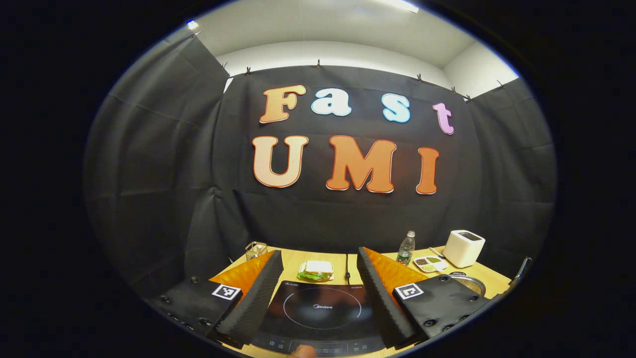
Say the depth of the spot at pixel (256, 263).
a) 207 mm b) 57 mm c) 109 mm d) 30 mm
c
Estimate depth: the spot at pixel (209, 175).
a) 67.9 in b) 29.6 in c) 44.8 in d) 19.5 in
b
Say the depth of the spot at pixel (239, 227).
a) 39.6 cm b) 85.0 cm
b
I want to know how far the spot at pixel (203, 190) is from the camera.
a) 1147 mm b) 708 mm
b
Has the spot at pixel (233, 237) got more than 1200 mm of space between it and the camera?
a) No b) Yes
a
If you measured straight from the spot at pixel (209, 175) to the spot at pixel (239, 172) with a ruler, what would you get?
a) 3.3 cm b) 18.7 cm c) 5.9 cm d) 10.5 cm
b
